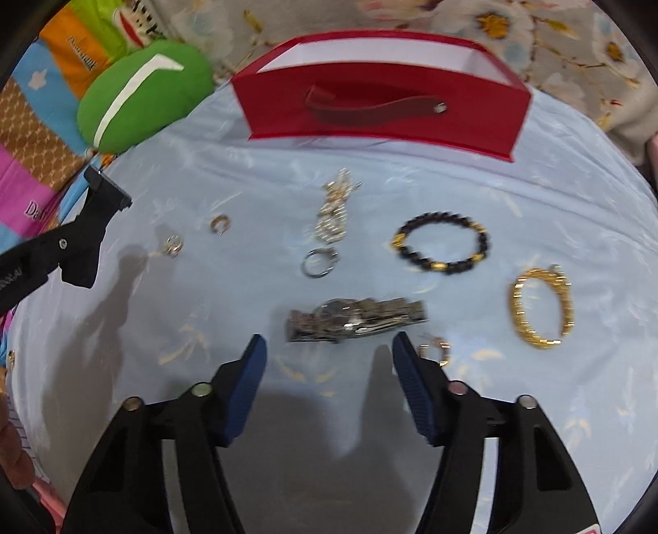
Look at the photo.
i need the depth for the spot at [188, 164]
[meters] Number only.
0.274
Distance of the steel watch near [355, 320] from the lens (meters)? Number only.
0.138
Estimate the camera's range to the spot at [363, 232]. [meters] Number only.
0.180
